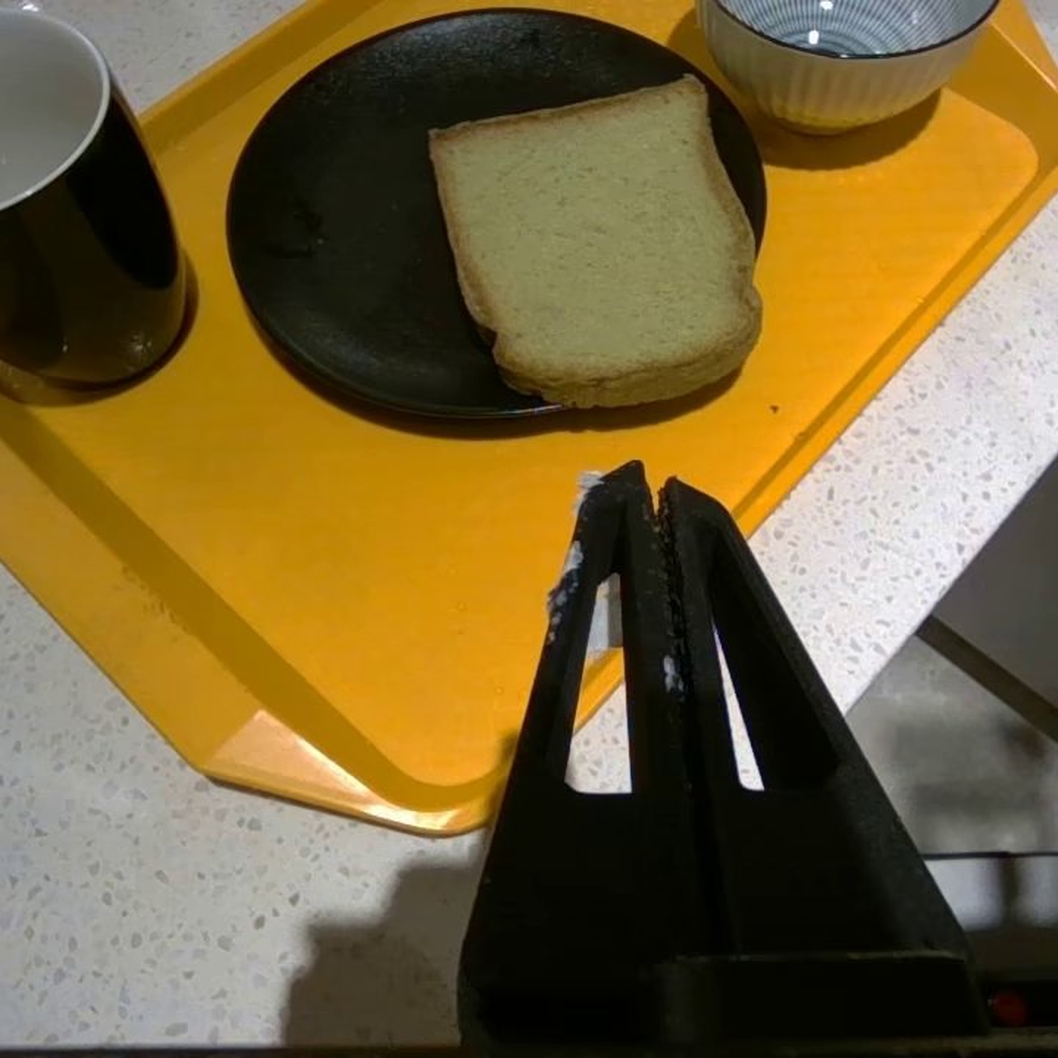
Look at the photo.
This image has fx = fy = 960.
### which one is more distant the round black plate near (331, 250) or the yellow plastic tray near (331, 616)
The round black plate.

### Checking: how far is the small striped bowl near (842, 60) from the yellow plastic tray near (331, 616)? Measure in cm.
Approximately 25.8 cm.

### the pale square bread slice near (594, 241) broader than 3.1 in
Yes.

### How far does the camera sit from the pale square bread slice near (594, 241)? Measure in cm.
Approximately 34.2 cm.

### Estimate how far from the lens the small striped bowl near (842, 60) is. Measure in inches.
Approximately 13.1 in.

